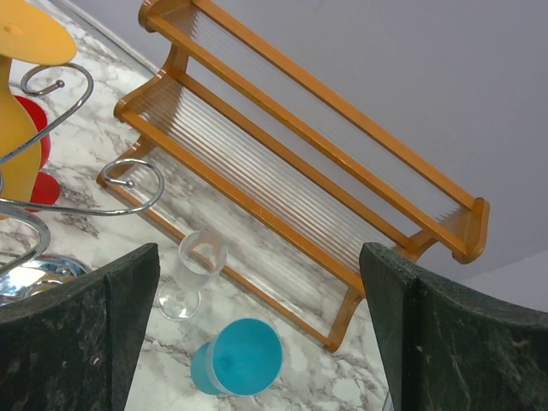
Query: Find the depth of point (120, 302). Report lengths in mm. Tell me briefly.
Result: About 108 millimetres from the camera.
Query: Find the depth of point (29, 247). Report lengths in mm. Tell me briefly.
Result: About 492 millimetres from the camera.
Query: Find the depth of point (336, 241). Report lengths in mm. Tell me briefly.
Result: About 649 millimetres from the camera.
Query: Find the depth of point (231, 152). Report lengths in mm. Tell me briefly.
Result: About 654 millimetres from the camera.
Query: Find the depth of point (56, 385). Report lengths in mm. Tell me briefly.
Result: About 77 millimetres from the camera.
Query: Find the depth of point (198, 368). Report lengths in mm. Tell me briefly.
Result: About 475 millimetres from the camera.
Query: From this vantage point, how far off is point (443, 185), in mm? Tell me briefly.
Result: It's about 453 millimetres away.
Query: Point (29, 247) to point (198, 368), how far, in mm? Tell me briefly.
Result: The distance is about 306 millimetres.
